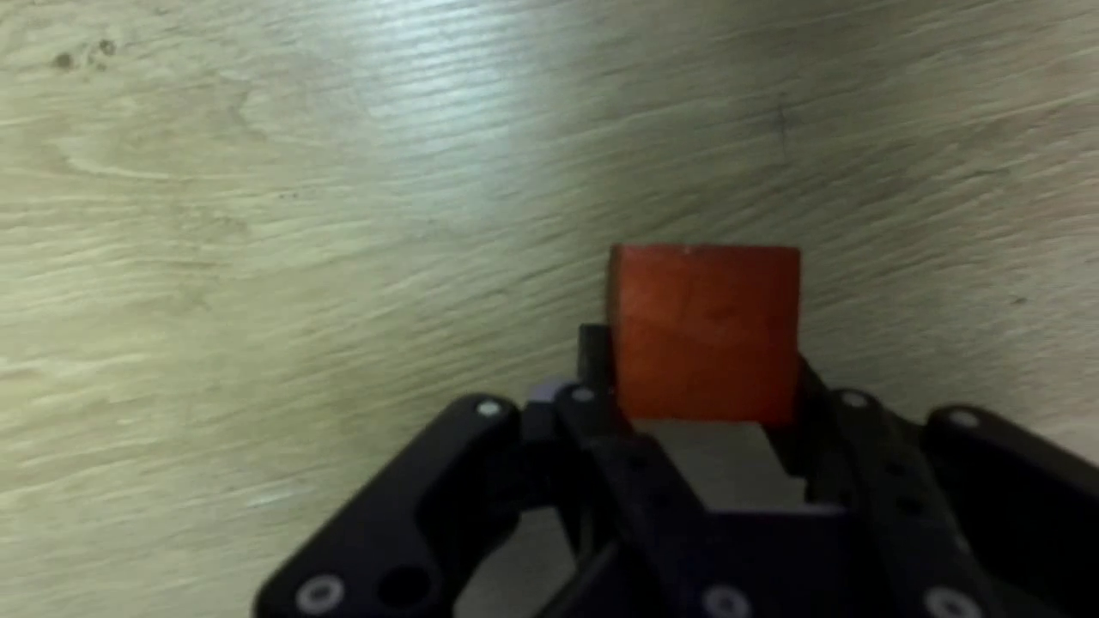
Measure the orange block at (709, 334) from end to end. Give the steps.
True size ≈ 4.1 cm
Opposite edges: (612, 333), (796, 336)
Size in pixels = sqrt((796 - 612)^2 + (336 - 333)^2) = 184 px
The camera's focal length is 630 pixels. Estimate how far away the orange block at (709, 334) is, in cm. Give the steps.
Distance from the camera = focal length * true size / size in pixels = 630 * 4.1 / 184 = 14.0 cm
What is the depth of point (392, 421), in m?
0.198
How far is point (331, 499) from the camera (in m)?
0.200
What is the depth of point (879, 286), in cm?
20.4
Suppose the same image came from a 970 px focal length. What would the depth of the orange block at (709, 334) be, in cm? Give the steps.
Distance from the camera = focal length * true size / size in pixels = 970 * 4.1 / 184 = 21.6 cm
